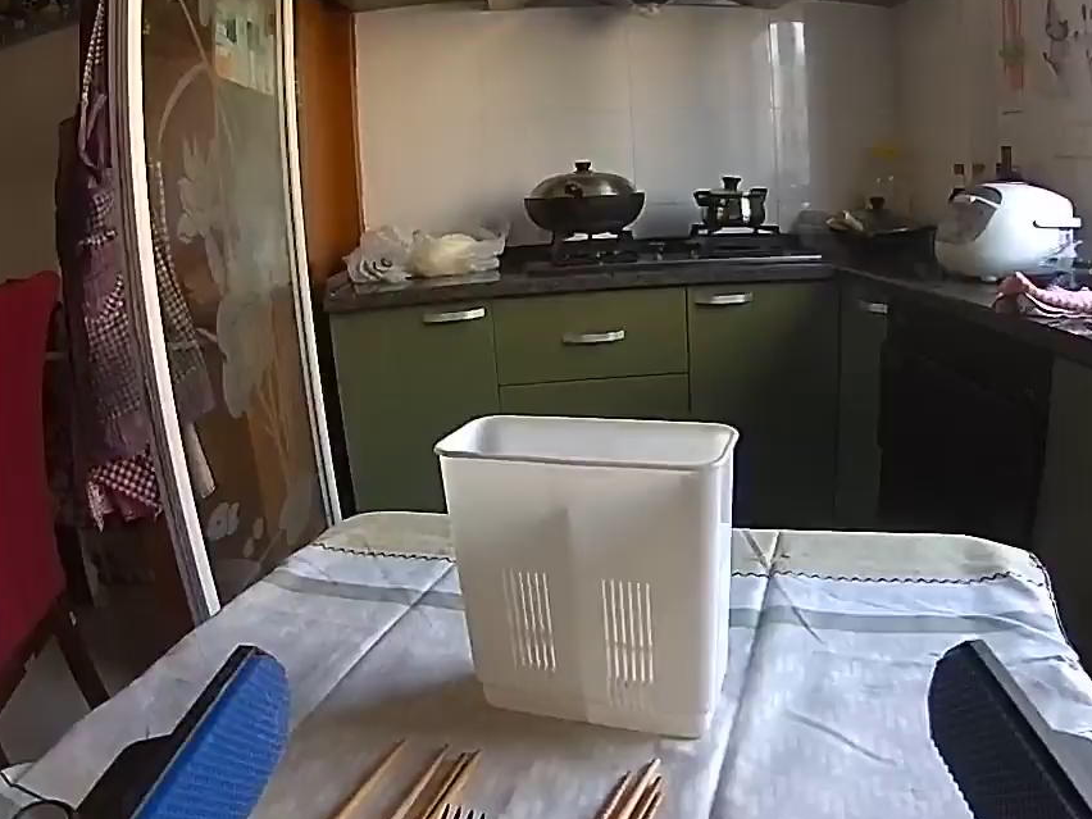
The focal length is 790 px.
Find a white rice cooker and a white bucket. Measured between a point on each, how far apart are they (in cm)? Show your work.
White rice cooker: at (993, 232), depth ≈ 147.0 cm
White bucket: at (595, 533), depth ≈ 37.1 cm
Offset across the image ≈ 95.6 cm
Depth offset = 147.0 − 37.1 = 109.9 cm
Straight-line distance = √(offset across the image² + depth offset²) = √(95.6² + 109.9²) = 145.7 cm
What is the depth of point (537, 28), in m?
2.164
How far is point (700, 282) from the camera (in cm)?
188.9
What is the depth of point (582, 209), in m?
1.980
